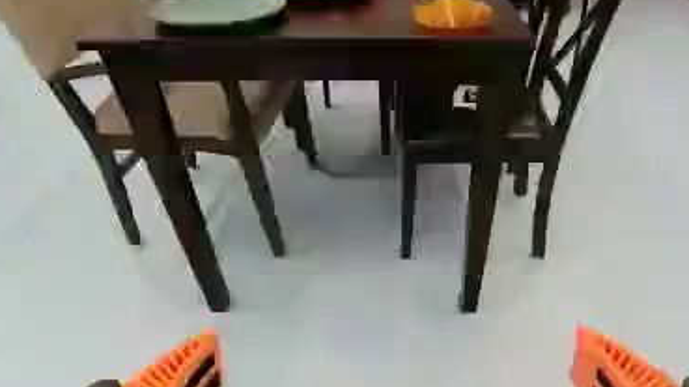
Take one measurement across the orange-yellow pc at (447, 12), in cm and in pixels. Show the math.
True size ≈ 13.7 cm
Edge pixels: (413, 12), (492, 12)
Size in pixels = 492 - 413 = 79 px
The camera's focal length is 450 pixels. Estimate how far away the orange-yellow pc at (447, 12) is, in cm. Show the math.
Distance from the camera = focal length × true size / size in pixels = 450 × 13.7 / 79 = 78.0 cm
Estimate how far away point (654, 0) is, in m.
3.883
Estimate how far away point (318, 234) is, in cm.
143.0
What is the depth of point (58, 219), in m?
1.513
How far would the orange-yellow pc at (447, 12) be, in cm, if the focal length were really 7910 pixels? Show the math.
Distance from the camera = focal length × true size / size in pixels = 7910 × 13.7 / 79 = 1371.7 cm
